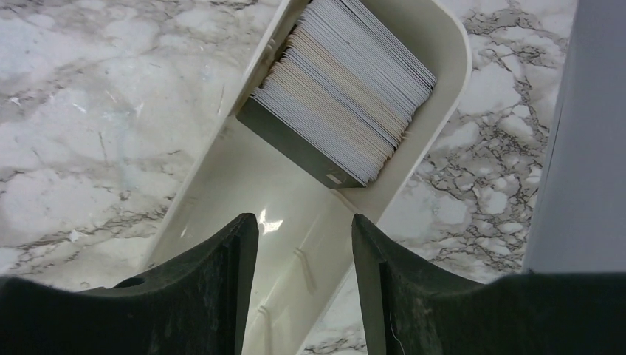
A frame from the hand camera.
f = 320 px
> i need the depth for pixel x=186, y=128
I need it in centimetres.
21.6 cm
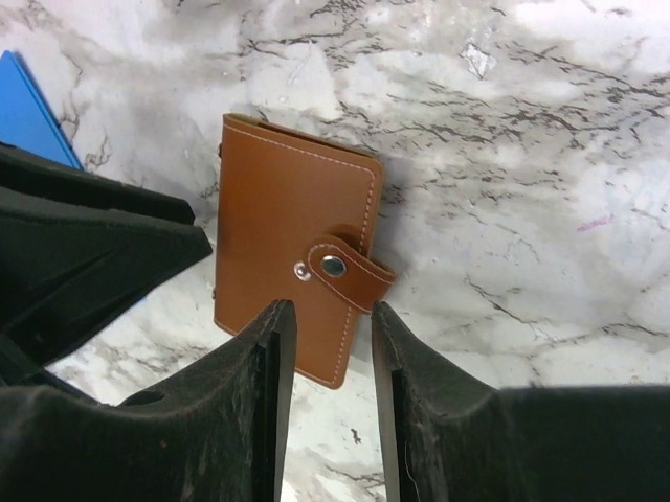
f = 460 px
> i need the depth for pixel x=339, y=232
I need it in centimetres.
17.7 cm
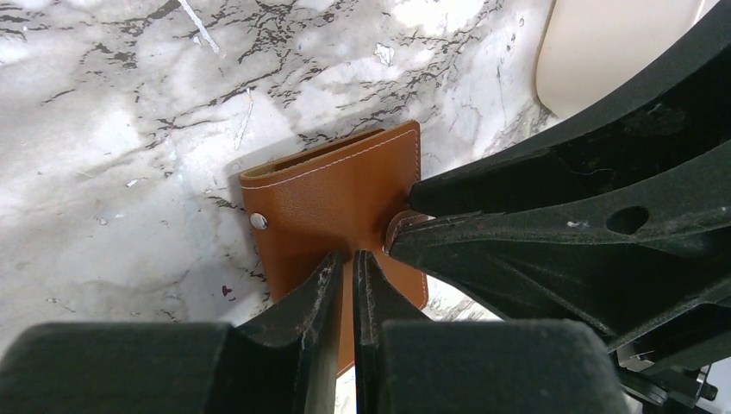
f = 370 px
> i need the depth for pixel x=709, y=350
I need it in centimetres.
10.7 cm
